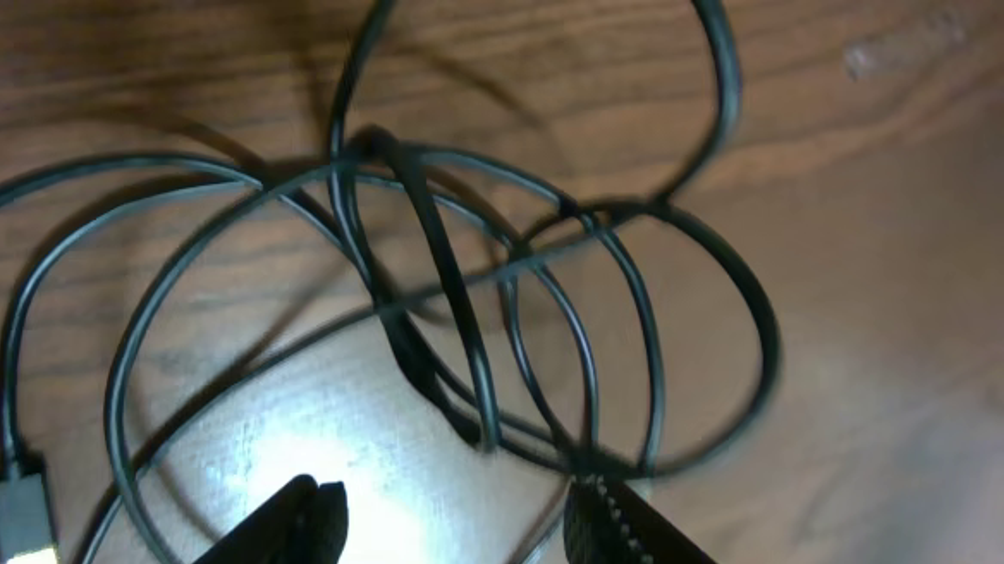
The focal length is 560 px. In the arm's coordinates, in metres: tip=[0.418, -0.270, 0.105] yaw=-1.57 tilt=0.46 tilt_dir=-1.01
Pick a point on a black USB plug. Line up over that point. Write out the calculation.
Black USB plug: pixel (19, 513)
Going straight down, the gripper lands at: (333, 341)
Gap right in the picture ≈ -0.097 m
Gap up in the picture ≈ -0.045 m
Picture right, in the arm's axes = (cos(yaw), sin(yaw)) = (cos(-1.57), sin(-1.57)) = (0.001, -1.000)
Picture up, in the arm's axes = (-sin(yaw), cos(yaw)) = (1.000, 0.001)
Move = gap right × picture right + gap up × picture up = -0.097 × (0.001, -1.000) + (-0.045) × (1.000, 0.001) = (-0.045, 0.097) m
Target = tip + move = (0.418, -0.270) + (-0.045, 0.097) = (0.373, -0.173) m
Distance to move = √((-0.045)² + 0.097²) = 0.107 m
Lined up already (within 0.02 m)? 0.107 ≥ 0.02, so no
